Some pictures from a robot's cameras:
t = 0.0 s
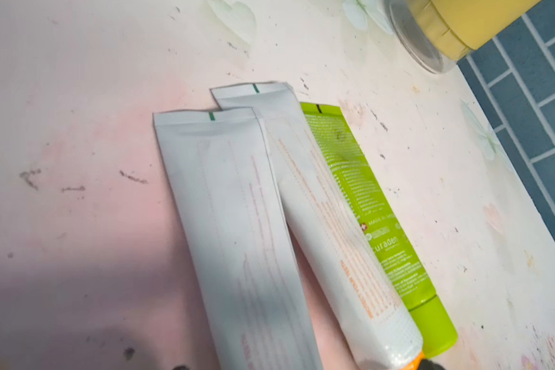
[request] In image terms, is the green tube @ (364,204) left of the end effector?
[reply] Nope.
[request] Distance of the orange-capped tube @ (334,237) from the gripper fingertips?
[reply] 6.5 cm away.
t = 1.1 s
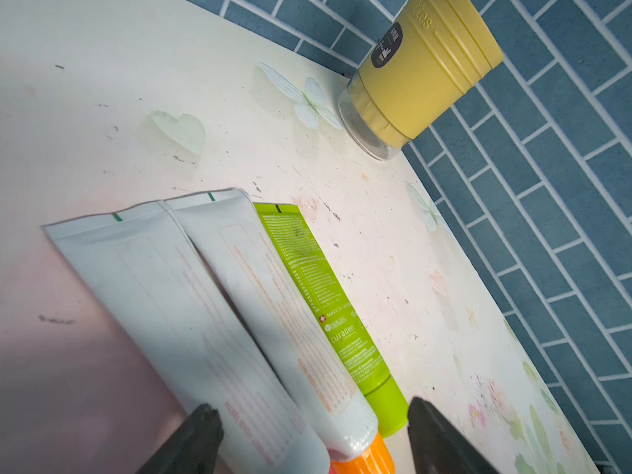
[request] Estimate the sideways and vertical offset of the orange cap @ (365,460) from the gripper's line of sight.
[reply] Just 2.3 cm right and 5.3 cm down.
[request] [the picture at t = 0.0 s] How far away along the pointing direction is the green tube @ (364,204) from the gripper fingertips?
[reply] It's 9.8 cm.
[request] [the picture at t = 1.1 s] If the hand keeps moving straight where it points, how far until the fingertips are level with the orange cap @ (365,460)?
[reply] 0.8 cm or so.
